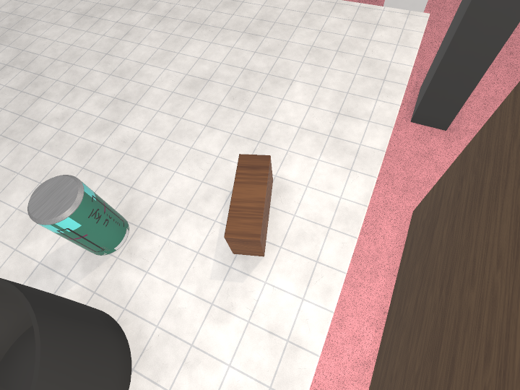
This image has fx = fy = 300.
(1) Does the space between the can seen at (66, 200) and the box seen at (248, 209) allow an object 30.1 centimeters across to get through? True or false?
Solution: False
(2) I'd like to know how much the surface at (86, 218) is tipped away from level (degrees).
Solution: About 90 degrees
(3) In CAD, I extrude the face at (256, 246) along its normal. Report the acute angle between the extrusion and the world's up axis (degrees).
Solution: About 90 degrees
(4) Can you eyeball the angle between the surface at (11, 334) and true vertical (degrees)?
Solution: About 2 degrees
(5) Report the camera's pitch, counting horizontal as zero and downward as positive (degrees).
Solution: About 61 degrees
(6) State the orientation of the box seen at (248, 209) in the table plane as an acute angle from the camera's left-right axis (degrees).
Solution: About 83 degrees
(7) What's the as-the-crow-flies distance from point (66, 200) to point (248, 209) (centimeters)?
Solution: About 21.0 centimeters
